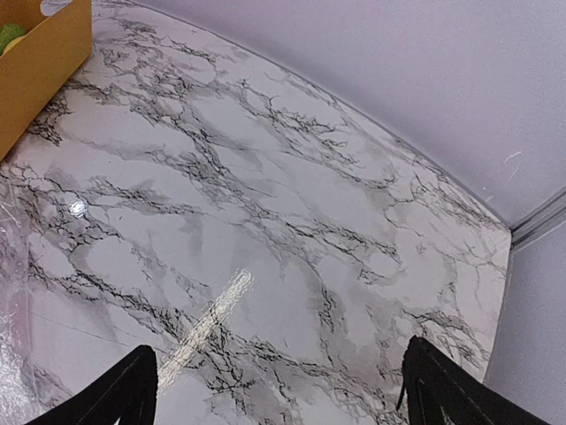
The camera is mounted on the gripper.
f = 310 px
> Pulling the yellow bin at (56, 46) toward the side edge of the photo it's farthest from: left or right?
Right
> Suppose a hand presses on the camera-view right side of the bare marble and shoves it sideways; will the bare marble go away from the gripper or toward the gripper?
Away from the gripper
